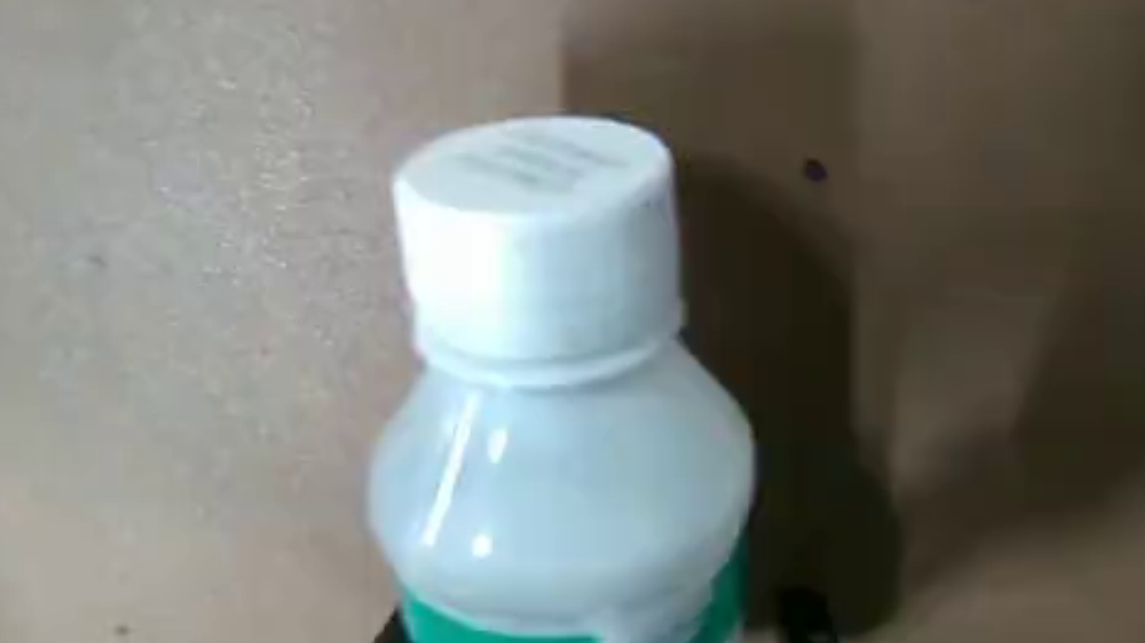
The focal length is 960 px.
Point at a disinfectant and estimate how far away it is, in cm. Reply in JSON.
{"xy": [562, 481], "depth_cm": 9.8}
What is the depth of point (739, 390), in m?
0.137
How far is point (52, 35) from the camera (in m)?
0.121
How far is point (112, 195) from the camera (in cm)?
13.2
